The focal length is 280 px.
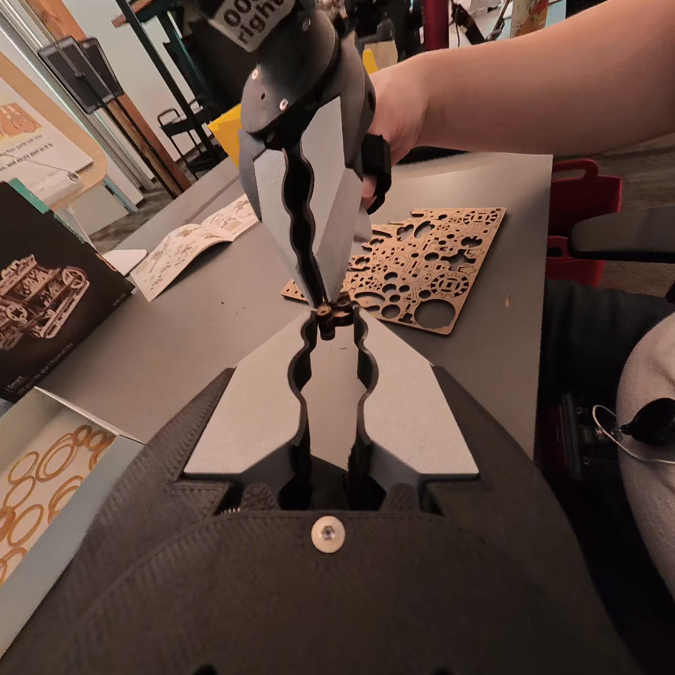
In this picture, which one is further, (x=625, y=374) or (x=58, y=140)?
(x=58, y=140)

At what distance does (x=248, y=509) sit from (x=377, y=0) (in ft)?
4.342

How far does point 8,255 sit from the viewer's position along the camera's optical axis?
31.9 cm

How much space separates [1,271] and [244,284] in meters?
0.261

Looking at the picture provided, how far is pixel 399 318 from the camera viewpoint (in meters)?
0.236

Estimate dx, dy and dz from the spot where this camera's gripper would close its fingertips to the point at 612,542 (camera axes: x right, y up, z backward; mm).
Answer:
(207, -168, -59)

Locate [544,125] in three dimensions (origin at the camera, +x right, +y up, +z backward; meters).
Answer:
(0.161, 0.164, -0.220)

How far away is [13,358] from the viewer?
1.091ft

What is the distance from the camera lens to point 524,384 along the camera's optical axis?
0.578 ft

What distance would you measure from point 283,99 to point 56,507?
13.34 inches

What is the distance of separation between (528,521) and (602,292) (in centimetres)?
40.9

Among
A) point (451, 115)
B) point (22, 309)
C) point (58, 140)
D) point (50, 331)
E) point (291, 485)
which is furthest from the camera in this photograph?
point (58, 140)

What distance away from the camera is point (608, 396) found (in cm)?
28.0

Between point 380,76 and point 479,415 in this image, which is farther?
point 380,76

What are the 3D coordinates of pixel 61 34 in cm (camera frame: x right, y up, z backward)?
(-192.6, 211.2, -197.5)

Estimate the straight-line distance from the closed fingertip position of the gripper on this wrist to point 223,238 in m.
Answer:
0.363

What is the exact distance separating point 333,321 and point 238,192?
1.848 ft

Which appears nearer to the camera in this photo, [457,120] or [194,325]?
[457,120]

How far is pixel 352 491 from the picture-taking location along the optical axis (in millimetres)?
160

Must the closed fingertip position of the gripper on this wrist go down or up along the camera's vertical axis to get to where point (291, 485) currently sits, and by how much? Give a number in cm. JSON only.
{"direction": "down", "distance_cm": 10.0}

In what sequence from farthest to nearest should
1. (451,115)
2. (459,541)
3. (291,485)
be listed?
(451,115) → (291,485) → (459,541)

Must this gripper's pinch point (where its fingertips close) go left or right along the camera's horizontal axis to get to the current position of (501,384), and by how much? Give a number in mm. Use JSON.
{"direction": "right", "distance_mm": 105}

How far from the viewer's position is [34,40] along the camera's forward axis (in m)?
3.005

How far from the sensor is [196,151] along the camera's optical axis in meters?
4.730

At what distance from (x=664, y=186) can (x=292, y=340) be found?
6.040 feet

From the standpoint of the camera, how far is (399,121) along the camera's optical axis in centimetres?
19.4

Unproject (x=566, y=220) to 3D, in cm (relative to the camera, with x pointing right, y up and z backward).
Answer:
(81.3, 41.3, -100.4)
